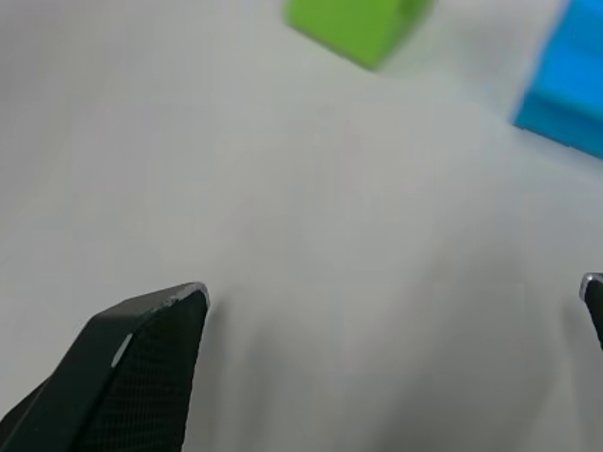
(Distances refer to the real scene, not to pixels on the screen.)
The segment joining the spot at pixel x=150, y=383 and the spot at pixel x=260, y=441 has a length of 36 millimeters.
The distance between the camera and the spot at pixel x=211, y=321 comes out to 114 millimeters.
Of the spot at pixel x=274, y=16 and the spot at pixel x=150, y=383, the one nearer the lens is the spot at pixel x=150, y=383.
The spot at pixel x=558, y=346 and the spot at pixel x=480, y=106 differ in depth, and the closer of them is the spot at pixel x=558, y=346.
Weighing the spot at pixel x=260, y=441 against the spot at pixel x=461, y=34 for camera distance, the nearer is the spot at pixel x=260, y=441.
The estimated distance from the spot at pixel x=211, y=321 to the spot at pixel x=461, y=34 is 102 millimeters.
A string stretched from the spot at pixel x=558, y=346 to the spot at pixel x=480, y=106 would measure 64 millimeters.
